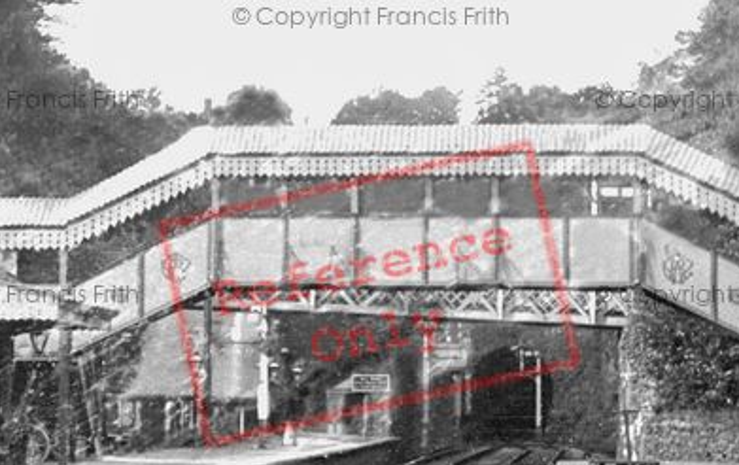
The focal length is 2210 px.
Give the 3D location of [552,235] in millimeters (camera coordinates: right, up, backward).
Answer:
(3569, -56, -42985)

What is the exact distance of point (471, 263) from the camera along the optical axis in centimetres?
4334

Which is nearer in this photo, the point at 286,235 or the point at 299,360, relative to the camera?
the point at 286,235

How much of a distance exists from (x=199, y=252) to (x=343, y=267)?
2828mm

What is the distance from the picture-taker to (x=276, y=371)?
189ft

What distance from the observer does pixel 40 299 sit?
33.9 meters

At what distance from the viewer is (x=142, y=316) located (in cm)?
4263

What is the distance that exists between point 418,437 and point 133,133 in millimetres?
20710

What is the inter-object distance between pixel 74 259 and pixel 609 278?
21.9m

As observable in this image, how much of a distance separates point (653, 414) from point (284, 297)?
26.8 ft

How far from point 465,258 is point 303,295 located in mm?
3675

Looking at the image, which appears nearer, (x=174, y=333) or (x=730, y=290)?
(x=730, y=290)

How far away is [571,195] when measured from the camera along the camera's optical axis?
63025 millimetres

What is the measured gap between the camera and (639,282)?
1683 inches

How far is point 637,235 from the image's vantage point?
4295 cm

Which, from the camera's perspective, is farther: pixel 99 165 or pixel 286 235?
pixel 99 165

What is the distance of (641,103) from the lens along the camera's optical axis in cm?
6257

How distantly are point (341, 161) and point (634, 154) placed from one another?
559 cm

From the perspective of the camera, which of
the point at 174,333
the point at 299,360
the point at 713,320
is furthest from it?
the point at 299,360

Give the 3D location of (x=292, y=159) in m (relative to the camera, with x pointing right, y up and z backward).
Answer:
(-1.47, 1.38, -41.99)

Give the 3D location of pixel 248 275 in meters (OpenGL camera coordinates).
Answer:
(-2.38, -0.84, -43.43)

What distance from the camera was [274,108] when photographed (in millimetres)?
70573

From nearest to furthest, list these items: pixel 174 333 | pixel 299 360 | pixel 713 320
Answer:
1. pixel 713 320
2. pixel 174 333
3. pixel 299 360
